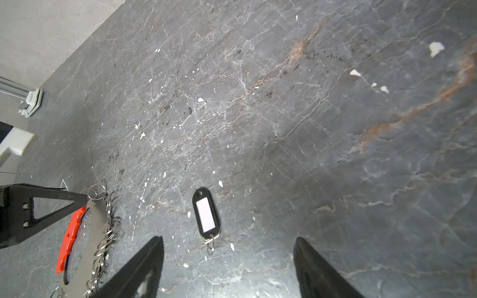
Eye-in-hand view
[INFO] the red curved strip at pixel column 70, row 232 offset from gripper (L/R): left by 27.5 cm
[INFO] the red curved strip at pixel column 70, row 232 camera distance: 28.6 cm
